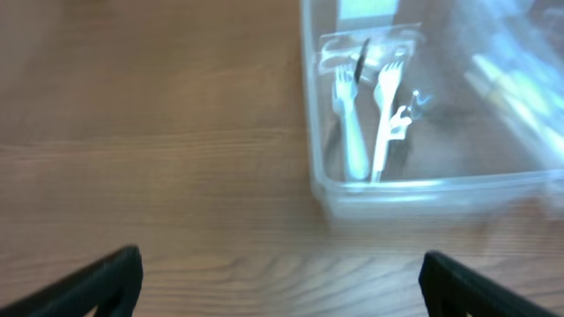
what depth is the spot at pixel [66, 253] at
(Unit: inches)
Approximately 12.6 in.
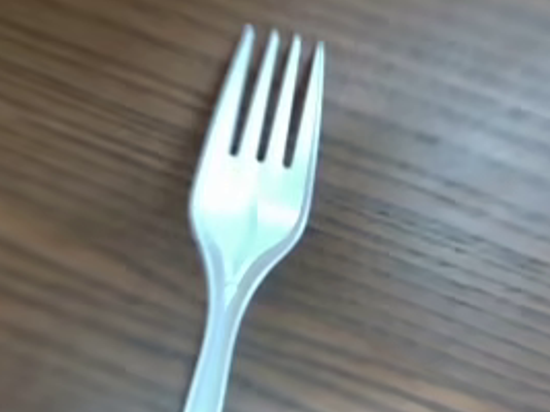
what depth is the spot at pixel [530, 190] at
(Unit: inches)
Approximately 6.8 in.
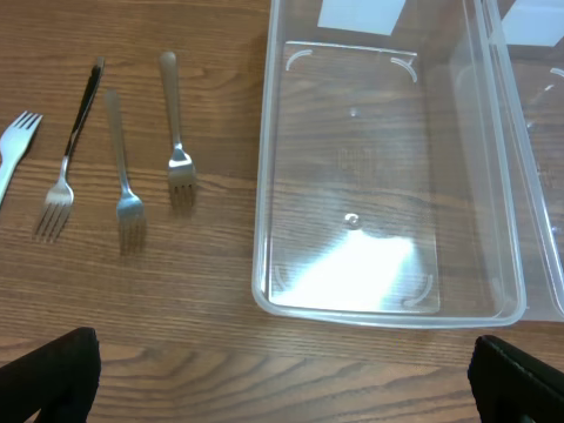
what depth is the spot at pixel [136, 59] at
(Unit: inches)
Approximately 16.0 in.
